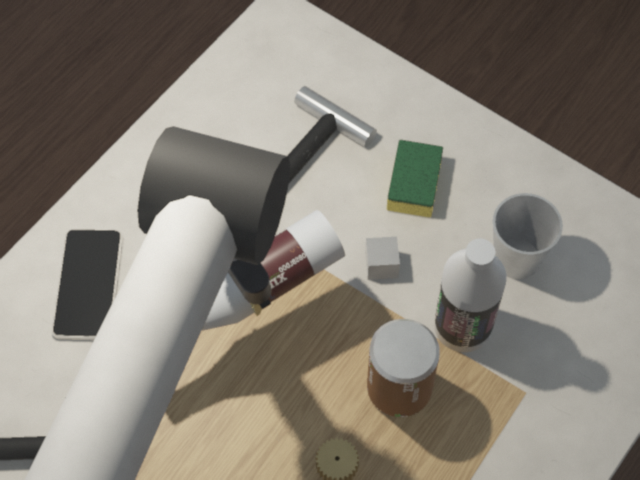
Operator: Estimate the distance from the camera to the bottle at (469, 297).
Options: 2 ft | 4 ft
Robot: 4 ft
Operator: I want to know how far the block at (382, 258) is from the camera.
Options: 7 ft | 5 ft
Robot: 5 ft
Operator: what is distance of the point at (100, 231) to the camera
Options: 3 ft | 5 ft
Robot: 5 ft
Operator: From the point at (267, 205), how far is the can at (402, 367)? Round it.
Robot: 1 ft
Operator: Give me the range from the camera to the point at (405, 171).
Options: 10 ft | 39 ft | 5 ft | 19 ft
Robot: 5 ft
Operator: What is the depth value of the gear at (337, 460)?
Options: 2 ft | 3 ft | 7 ft | 4 ft
Robot: 4 ft
